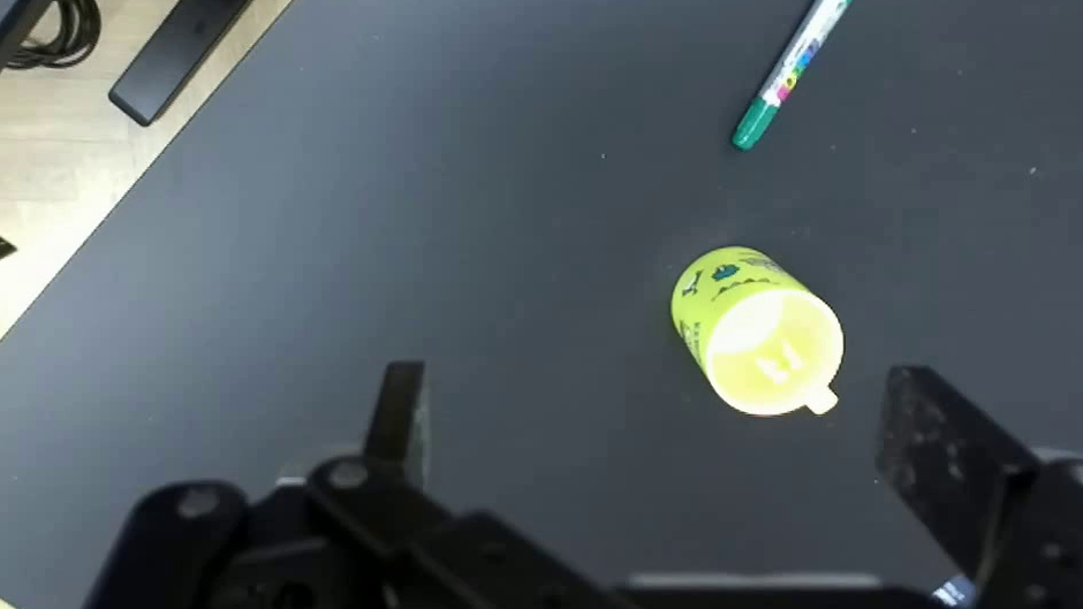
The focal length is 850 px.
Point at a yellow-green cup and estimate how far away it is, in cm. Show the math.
Position in the image: (759, 329)
Opposite edges: (681, 276), (836, 402)
Apparent size = √((836 - 681)² + (402 - 276)²) = 200 px
Actual size ≈ 13.4 cm
Depth = focal length · actual size / apparent size = 850 · 13.4 / 200 = 57.0 cm
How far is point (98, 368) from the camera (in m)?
0.61
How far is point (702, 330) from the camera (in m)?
0.54
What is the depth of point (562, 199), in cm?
58.6
